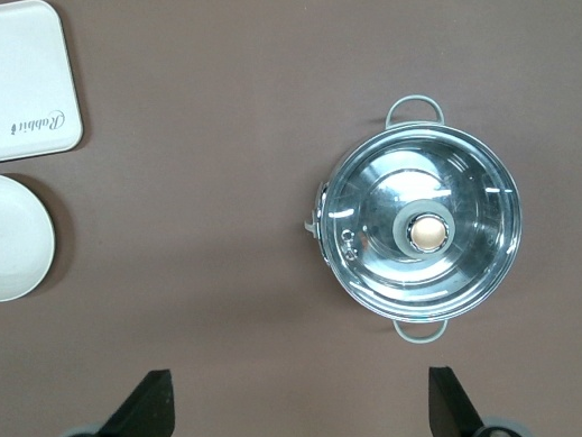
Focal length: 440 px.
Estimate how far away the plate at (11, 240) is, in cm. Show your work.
Actual size ~ 18.9 cm
Opposite edges: (11, 179), (11, 299)
Size in the image = 299 - 179 = 120 px
Depth = focal length * actual size / size in the image = 440 * 18.9 / 120 = 69.3 cm
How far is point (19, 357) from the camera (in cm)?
71.4
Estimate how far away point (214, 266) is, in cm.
67.9
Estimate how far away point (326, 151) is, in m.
0.648
